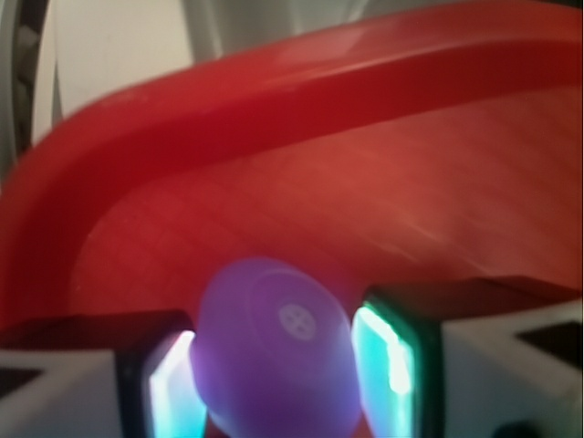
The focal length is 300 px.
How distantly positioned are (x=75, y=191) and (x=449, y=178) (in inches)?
3.71

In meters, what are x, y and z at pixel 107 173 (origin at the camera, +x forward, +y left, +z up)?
(0.074, 0.043, 0.012)

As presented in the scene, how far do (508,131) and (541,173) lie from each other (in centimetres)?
1.4

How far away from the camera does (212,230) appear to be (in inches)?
3.13

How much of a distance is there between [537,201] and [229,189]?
0.262ft

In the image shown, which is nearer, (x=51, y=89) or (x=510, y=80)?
(x=510, y=80)

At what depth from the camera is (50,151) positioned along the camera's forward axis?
6.8 centimetres

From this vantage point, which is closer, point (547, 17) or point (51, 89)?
point (547, 17)

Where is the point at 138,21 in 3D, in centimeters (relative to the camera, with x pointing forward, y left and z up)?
(9.1, 4.5, 6.5)

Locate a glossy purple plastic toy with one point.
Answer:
[275, 350]

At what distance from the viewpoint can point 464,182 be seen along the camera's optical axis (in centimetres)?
7.4

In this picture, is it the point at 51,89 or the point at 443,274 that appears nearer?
the point at 443,274

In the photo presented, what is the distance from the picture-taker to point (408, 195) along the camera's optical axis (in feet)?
0.247

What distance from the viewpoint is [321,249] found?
77 millimetres

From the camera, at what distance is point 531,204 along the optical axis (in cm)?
7.2

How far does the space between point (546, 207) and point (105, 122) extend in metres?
0.111

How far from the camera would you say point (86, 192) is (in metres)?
0.075

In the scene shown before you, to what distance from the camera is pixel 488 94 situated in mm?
73
